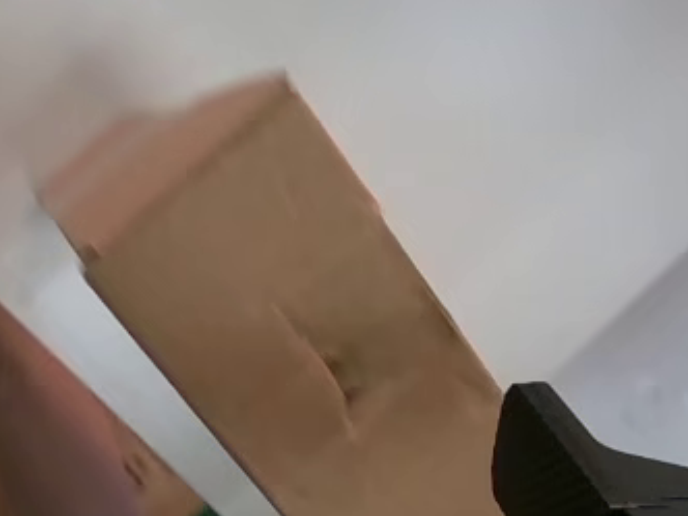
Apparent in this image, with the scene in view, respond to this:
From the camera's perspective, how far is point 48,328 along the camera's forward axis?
402mm

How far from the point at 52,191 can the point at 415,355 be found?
0.251 meters

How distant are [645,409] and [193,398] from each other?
3.165 ft

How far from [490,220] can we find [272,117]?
0.314 metres

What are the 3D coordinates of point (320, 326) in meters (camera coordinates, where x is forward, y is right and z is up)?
(0.186, -0.005, -0.014)

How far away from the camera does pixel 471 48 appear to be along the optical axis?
1.504ft

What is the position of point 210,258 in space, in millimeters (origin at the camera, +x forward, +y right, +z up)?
(176, -26, 0)

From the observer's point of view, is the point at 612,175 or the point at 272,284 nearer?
the point at 272,284

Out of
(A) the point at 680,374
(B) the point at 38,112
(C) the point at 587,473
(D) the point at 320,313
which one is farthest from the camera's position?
(A) the point at 680,374

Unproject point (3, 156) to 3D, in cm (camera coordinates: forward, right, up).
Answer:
(38.6, -15.0, 4.7)

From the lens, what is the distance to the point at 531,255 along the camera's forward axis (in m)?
0.492

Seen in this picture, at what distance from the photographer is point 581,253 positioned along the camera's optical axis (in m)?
0.502

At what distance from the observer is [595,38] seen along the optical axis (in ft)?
1.578

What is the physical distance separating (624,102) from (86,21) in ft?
0.874

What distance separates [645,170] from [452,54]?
0.123 metres

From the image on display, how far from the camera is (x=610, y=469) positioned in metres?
0.135

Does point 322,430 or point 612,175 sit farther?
point 612,175

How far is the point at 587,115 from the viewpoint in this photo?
1.598 ft

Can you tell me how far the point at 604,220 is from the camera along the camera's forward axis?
1.651 ft

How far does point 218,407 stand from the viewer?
7.11 inches

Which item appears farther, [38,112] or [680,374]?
[680,374]

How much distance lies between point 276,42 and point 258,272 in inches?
10.38

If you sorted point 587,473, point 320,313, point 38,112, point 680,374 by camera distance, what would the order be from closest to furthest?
point 587,473 → point 320,313 → point 38,112 → point 680,374
